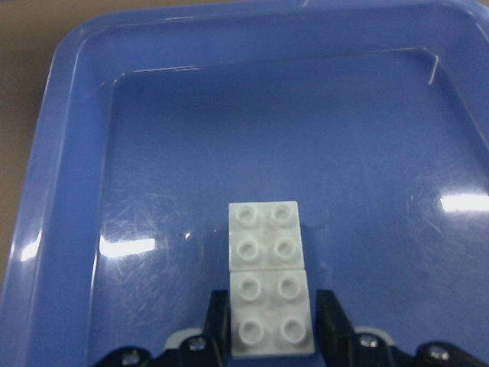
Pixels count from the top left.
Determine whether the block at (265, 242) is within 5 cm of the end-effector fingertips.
yes
